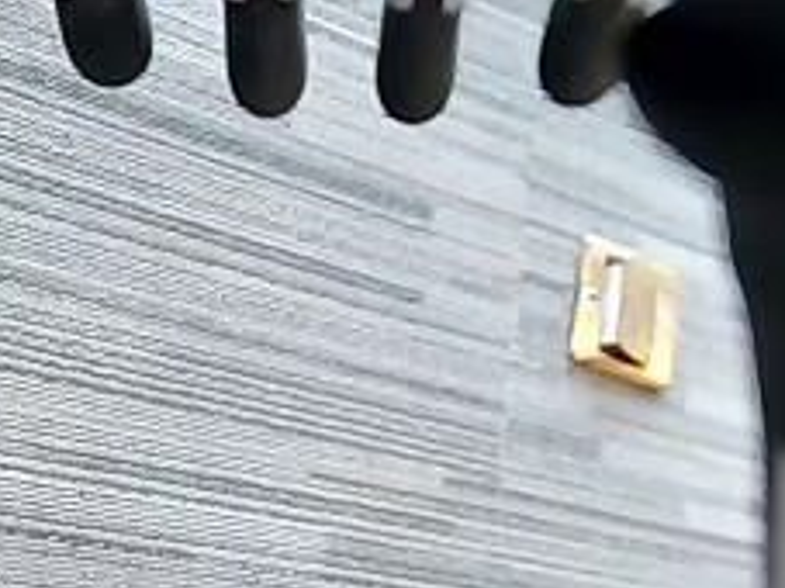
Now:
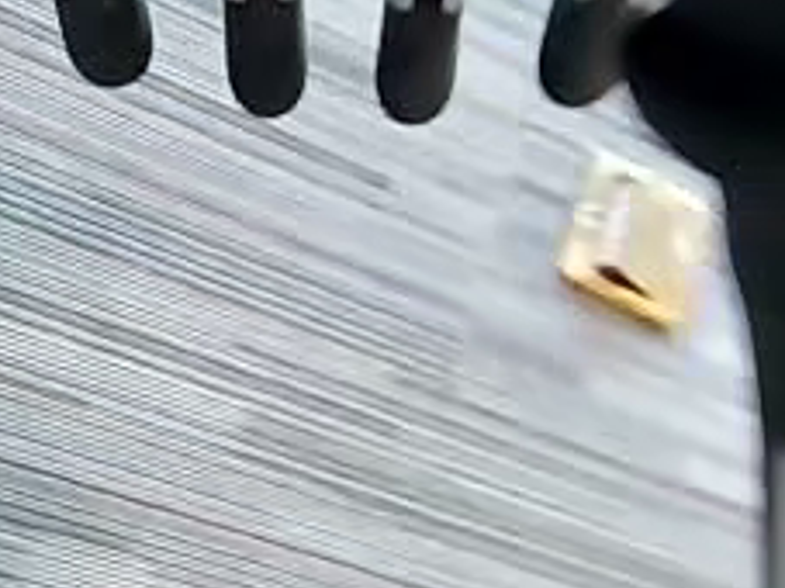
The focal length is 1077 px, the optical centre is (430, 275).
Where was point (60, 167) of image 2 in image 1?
[139, 332]
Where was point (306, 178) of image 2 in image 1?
[351, 304]
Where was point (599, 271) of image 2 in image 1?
[603, 350]
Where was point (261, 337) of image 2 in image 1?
[331, 463]
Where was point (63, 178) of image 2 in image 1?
[143, 342]
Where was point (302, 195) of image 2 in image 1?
[349, 321]
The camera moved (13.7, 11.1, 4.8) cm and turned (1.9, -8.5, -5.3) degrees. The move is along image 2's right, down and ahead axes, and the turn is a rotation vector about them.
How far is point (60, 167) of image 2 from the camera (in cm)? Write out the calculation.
Match in image 1: (139, 332)
Lens distortion: small
With the camera's turn undone = (139, 332) rotated by (-1.9, 8.5, 5.3) degrees = (299, 347)
Shift in x = 299 - 60 = 239 px
Pixels from centre = 299 - 430 = -131 px
Depth = (focal length * move right - pixels from centre * move ahead) / shift = (1077 * 13.7 - (-131) * 4.8) / 239 = (14754.9 - (-628.8)) / 239 = 15383.7 / 239 = 64.4 cm
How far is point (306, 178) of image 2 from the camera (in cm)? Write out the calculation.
Match in image 1: (351, 304)
Lens distortion: small
With the camera's turn undone = (351, 304) rotated by (-1.9, 8.5, 5.3) degrees = (507, 340)
Shift in x = 507 - 306 = 201 px
Pixels from centre = 507 - 430 = 77 px
Depth = (focal length * move right - pixels from centre * move ahead) / shift = (1077 * 13.7 - 77 * 4.8) / 201 = (14754.9 - 369.6) / 201 = 14385.3 / 201 = 71.6 cm
